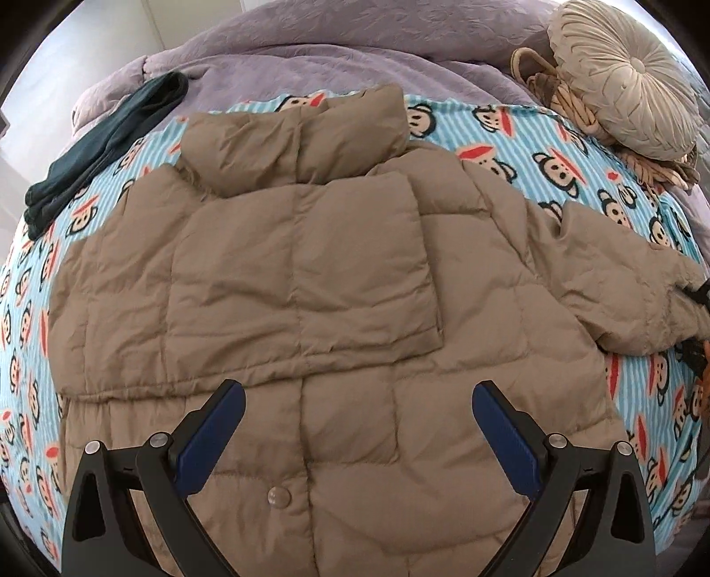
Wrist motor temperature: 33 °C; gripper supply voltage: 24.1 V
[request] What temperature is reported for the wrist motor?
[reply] 33 °C
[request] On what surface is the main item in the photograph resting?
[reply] It is resting on a light blue striped fabric printed with cartoon monkey faces.
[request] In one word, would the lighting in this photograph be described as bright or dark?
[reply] Bright
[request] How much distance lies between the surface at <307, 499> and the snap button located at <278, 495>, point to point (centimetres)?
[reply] 1.9 centimetres
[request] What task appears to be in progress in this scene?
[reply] A garment appears to be in the process of being folded.
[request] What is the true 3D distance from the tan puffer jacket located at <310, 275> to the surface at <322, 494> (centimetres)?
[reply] 14.1 centimetres
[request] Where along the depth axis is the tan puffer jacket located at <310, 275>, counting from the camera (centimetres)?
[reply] 17.3 centimetres
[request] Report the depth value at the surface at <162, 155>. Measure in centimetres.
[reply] 26.5 centimetres
